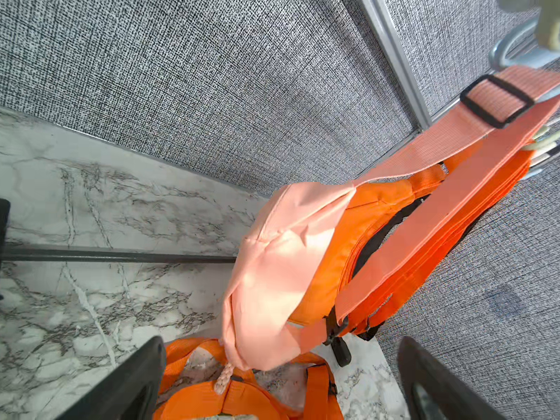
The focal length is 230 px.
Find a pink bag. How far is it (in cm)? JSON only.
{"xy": [282, 248], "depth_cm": 23.6}
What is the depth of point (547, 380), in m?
0.535
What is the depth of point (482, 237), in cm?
64.6
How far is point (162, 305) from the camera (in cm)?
34.3
